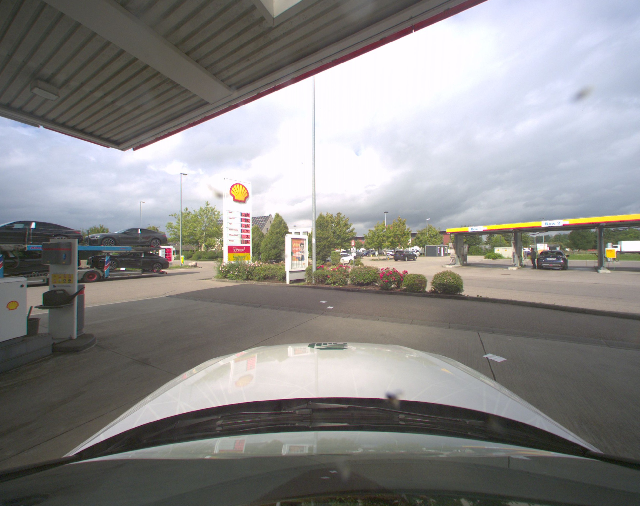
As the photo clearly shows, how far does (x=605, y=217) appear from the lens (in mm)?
15806

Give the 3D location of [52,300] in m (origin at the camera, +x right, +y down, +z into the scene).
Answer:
(-4.61, 0.82, 4.05)

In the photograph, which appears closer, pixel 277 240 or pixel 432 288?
pixel 432 288

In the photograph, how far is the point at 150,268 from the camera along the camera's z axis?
18.2m

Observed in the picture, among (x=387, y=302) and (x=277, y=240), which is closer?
(x=387, y=302)

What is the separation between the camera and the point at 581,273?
15667 millimetres

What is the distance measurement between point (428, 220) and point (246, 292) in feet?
166

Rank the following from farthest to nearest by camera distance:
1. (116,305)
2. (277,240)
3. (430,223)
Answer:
(430,223), (277,240), (116,305)

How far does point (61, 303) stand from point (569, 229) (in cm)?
3139

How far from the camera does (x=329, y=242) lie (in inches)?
1054

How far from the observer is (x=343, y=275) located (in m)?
10.9

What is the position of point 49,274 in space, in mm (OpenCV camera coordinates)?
(-4679, 383, 4068)

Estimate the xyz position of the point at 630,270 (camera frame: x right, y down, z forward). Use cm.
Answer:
(2164, 135, 1692)

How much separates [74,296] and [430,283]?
30.9 ft

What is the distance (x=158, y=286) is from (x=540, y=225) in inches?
1030

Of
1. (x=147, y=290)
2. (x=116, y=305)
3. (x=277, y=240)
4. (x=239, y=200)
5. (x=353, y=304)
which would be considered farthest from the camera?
(x=277, y=240)

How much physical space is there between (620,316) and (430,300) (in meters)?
4.02

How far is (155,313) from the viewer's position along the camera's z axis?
669 cm

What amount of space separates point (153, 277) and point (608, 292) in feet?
85.2

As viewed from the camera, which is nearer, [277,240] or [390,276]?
[390,276]

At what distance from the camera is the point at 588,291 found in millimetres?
9808

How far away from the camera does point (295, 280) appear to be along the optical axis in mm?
14551

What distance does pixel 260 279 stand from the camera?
13628mm
